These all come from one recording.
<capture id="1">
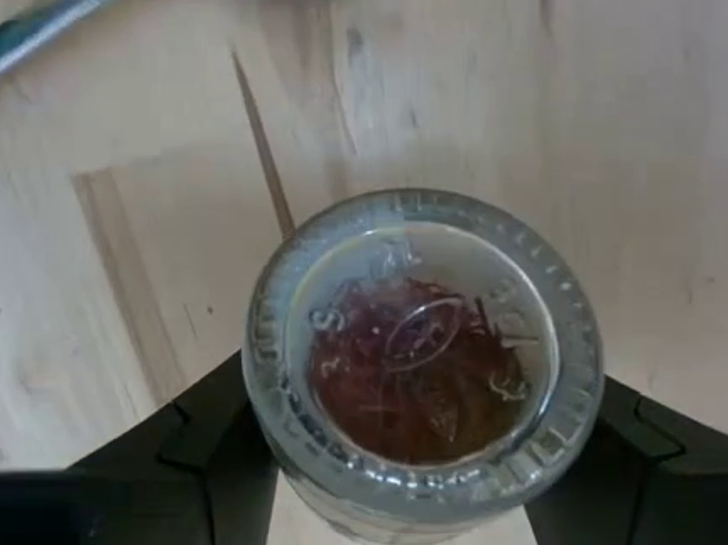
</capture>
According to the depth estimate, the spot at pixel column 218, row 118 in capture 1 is 10.7 centimeters from the camera.
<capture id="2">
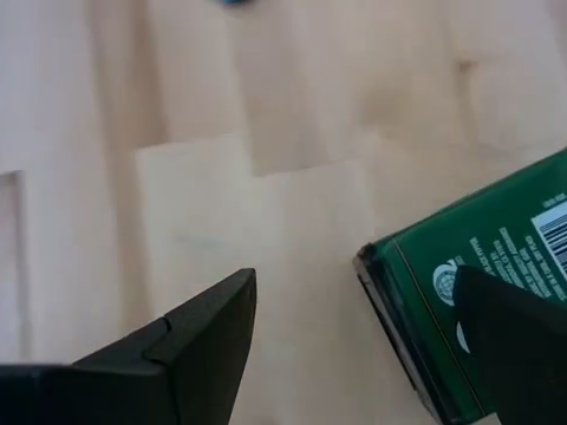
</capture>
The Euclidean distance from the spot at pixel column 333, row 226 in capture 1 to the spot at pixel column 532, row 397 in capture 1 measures 3.3 centimeters.
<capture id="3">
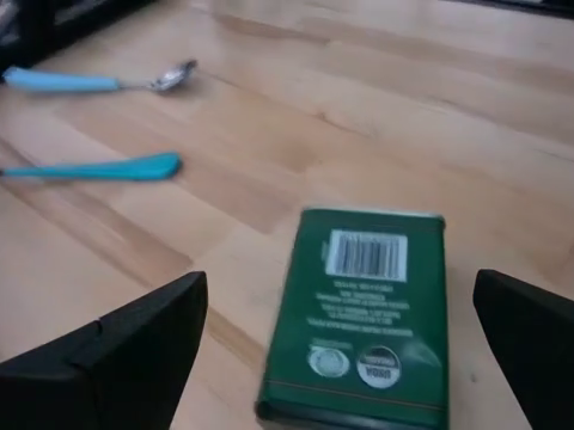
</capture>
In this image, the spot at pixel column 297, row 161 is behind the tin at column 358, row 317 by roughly 9.6 centimeters.
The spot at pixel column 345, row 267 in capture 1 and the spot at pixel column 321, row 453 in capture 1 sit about 2.3 centimeters from each other.
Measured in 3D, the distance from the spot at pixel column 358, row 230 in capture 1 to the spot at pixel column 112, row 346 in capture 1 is 8.8 centimeters.
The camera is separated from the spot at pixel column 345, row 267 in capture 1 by 7.2 centimeters.
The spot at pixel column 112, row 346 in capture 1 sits 13.1 centimeters from the camera.
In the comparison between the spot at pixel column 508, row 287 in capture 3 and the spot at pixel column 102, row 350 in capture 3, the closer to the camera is the spot at pixel column 102, row 350 in capture 3.
